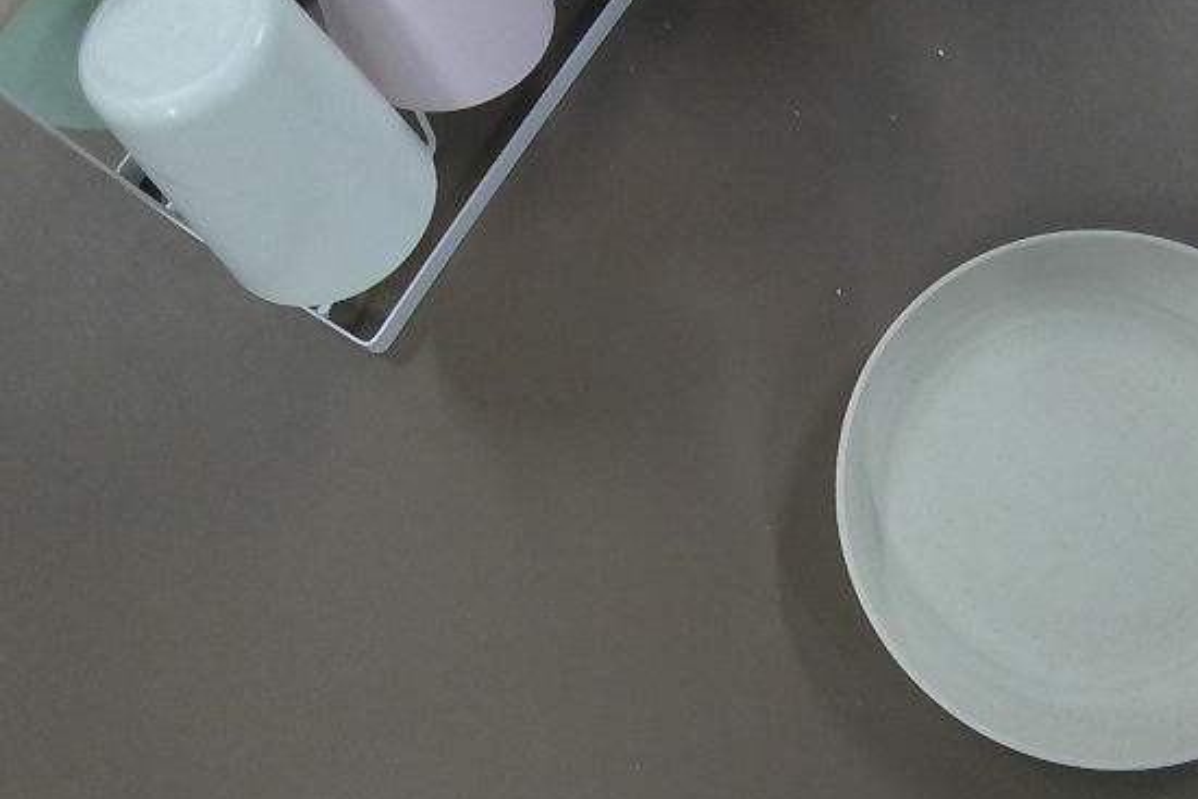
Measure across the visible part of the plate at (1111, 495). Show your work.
Real span ≈ 20.0 cm
Opposite edges: (1108, 231), (1108, 769)
Apparent span = 769 − 231 = 538 px
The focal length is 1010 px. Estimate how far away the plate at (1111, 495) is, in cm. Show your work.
Distance from the camera = focal length × real span / apparent span = 1010 × 20.0 / 538 = 37.5 cm
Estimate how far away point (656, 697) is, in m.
0.390
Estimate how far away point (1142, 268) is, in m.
0.390
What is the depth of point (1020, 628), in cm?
38.6
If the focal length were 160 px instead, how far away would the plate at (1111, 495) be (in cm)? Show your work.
Distance from the camera = focal length × real span / apparent span = 160 × 20.0 / 538 = 5.9 cm
